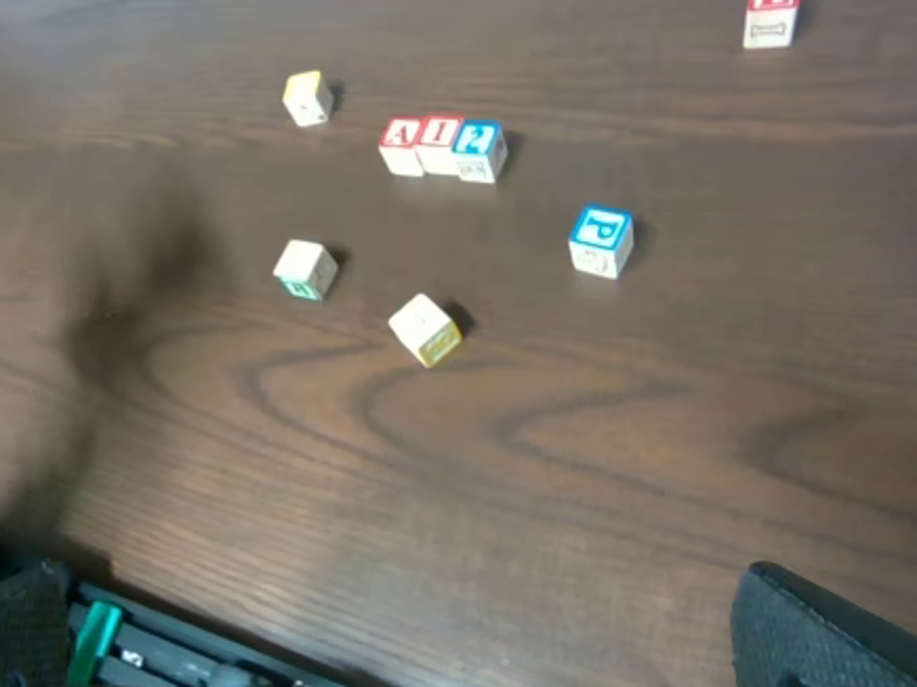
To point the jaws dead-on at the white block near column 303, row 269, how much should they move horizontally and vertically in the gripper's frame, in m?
Move 0.063 m left and 0.067 m down.
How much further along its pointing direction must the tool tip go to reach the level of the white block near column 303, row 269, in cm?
It's 40.1 cm.
